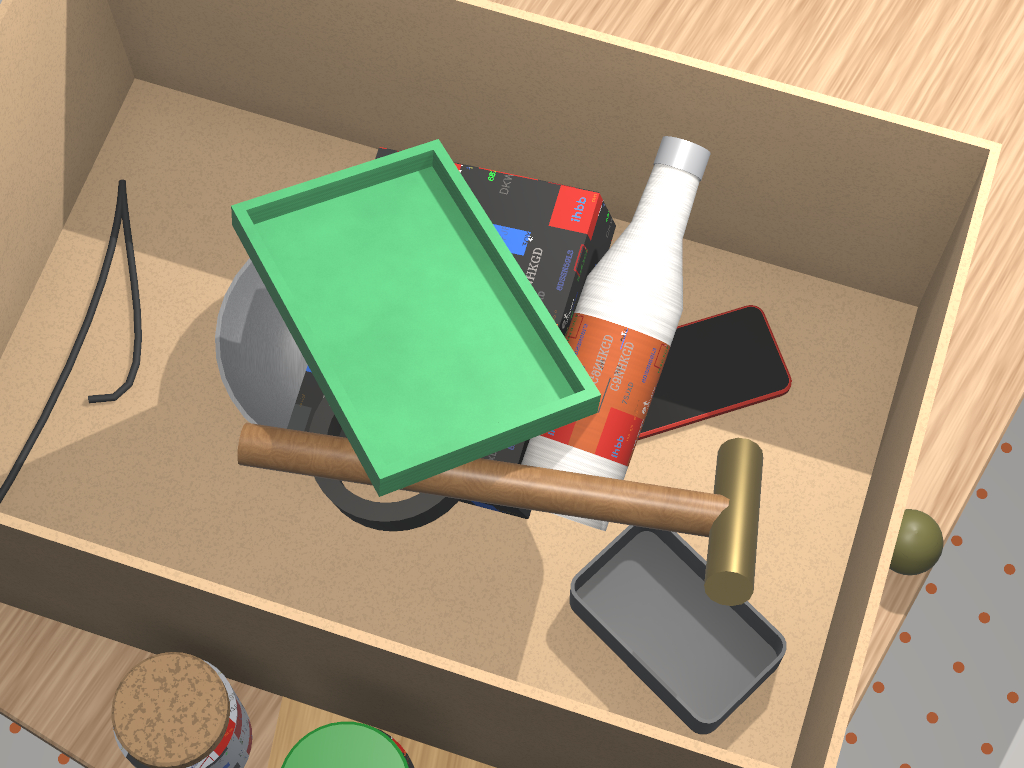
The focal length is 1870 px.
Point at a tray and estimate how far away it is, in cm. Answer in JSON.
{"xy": [675, 626], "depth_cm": 120.5}
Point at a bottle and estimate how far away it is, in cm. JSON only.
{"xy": [628, 323], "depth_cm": 107.3}
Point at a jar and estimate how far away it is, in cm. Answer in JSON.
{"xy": [180, 715], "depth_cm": 109.4}
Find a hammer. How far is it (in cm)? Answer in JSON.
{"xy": [566, 495], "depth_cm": 105.4}
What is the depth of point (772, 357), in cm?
127.2
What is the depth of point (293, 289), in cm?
110.0
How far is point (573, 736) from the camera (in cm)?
102.1
